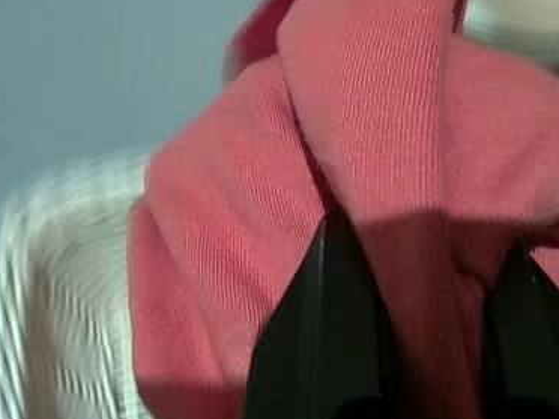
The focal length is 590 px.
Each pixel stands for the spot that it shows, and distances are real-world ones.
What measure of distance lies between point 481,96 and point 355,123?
0.02 metres

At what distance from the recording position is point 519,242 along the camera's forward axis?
0.09 m

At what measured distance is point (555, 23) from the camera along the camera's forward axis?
0.25 m

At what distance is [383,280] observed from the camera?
0.09 m

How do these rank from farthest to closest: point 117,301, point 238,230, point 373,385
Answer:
1. point 117,301
2. point 238,230
3. point 373,385

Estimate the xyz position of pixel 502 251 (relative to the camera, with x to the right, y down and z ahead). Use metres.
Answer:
(0.034, 0.006, 0.088)

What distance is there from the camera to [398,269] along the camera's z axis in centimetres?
8.5

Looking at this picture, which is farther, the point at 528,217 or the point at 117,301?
the point at 117,301

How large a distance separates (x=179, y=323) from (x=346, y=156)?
0.06 m

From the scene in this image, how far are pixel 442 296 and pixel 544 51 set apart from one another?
0.717 ft

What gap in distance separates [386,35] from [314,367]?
0.165 feet

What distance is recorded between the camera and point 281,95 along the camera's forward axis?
4.43 inches

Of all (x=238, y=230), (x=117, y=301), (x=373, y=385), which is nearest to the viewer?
(x=373, y=385)

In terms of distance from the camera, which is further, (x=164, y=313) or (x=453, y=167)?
(x=164, y=313)

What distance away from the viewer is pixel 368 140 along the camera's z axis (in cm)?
8.7

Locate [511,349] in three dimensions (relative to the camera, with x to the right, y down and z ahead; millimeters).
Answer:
(30, 18, 76)

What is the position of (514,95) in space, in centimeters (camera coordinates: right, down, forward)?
(4.0, -1.9, 9.5)

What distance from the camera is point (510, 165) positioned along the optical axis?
0.09 meters

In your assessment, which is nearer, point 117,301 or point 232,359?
point 232,359

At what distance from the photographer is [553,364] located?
7.2 cm

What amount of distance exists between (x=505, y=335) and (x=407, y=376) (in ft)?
0.05

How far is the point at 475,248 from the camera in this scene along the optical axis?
0.09m
